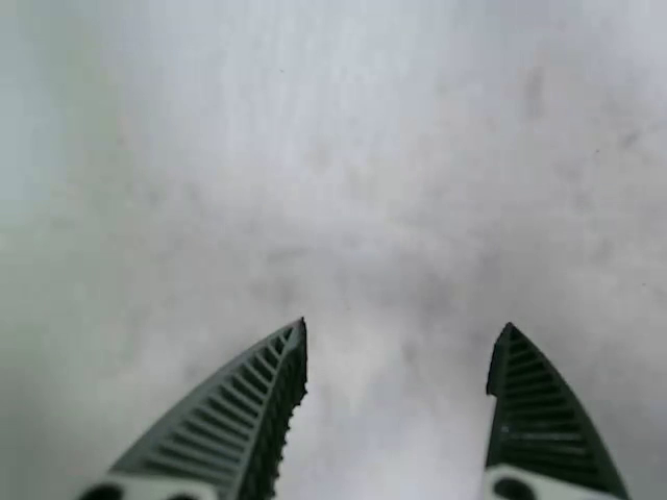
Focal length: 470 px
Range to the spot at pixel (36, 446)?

Roughly 14.3 cm.

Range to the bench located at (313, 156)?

Roughly 12.9 cm.

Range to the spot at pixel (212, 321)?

Roughly 13.6 cm.

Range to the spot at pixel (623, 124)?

Roughly 12.2 cm.

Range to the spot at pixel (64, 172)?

Roughly 13.5 cm.

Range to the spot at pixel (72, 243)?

Roughly 13.7 cm.

